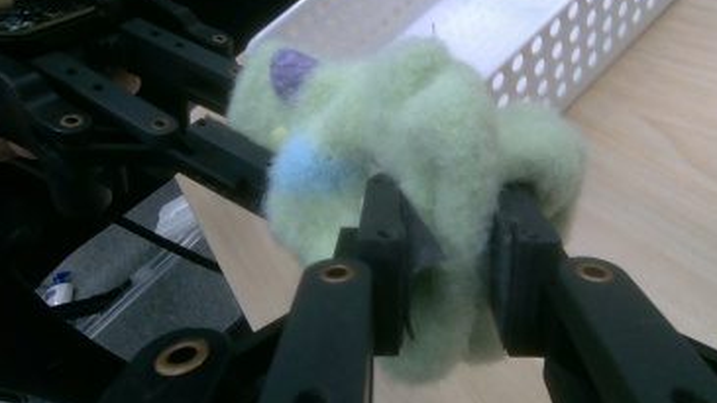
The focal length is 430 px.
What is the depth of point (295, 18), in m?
0.35
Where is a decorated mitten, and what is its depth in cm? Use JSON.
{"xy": [393, 113], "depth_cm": 9.3}
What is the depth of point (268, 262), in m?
0.31
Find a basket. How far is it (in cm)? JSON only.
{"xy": [384, 0], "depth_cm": 38.4}
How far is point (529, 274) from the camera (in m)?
0.07
